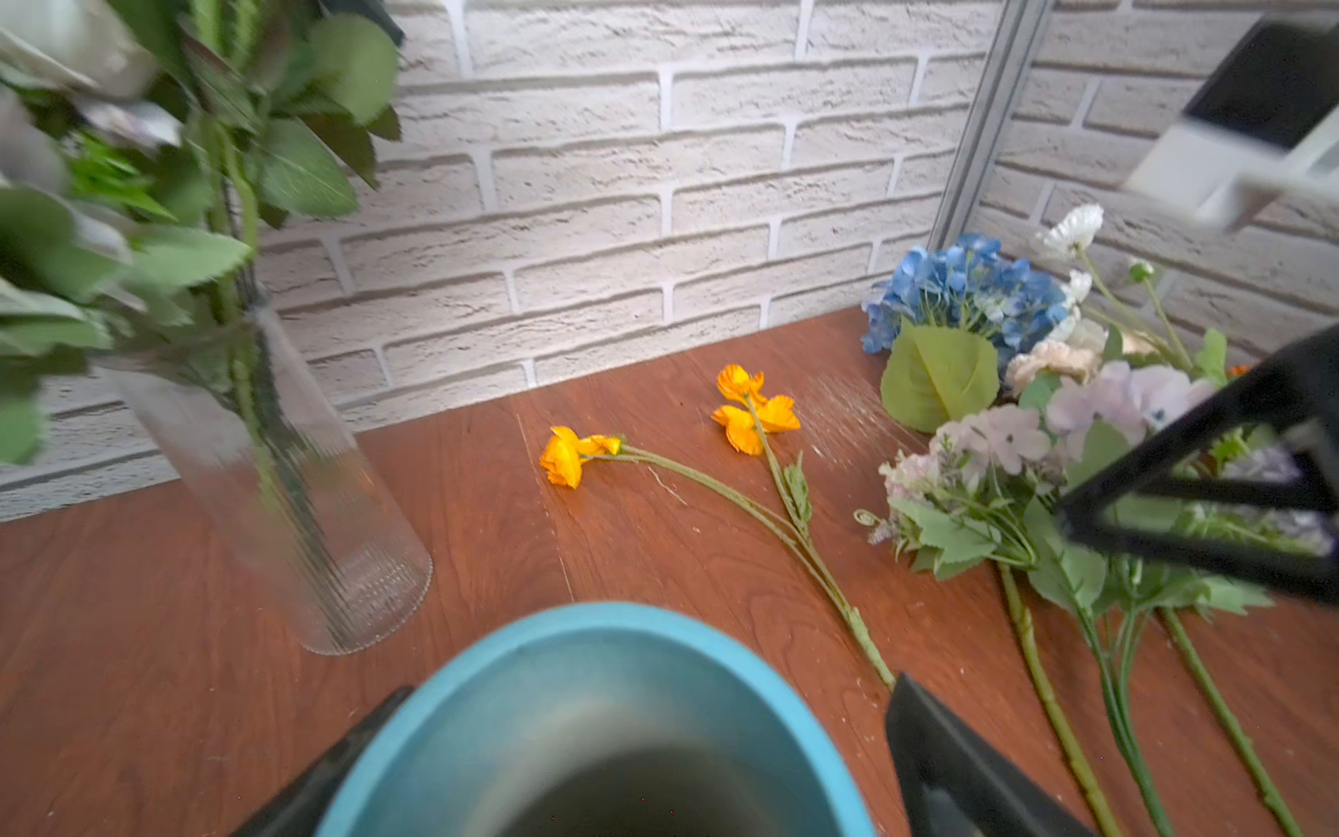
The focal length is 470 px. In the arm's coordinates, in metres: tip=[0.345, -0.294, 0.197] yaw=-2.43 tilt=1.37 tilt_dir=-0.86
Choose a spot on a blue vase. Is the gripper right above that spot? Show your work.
Blue vase: at (595, 630)
Where the gripper would land: (659, 698)
Error right in the image ≈ -0.010 m
Error up in the image ≈ 0.001 m
Image right, in the arm's axes = (cos(yaw), sin(yaw)) = (cos(-2.43), sin(-2.43)) = (-0.757, -0.653)
Image up, in the arm's axes = (-sin(yaw), cos(yaw)) = (0.653, -0.757)
Move = error right × image right + error up × image up = -0.010 × (-0.757, -0.653) + 0.001 × (0.653, -0.757) = (0.008, 0.006) m
Target = tip + move = (0.345, -0.294) + (0.008, 0.006) = (0.353, -0.288) m
Distance to move = √(0.008² + 0.006²) = 0.010 m
Lined up (within 0.02 m)? 0.010 < 0.02, so yes
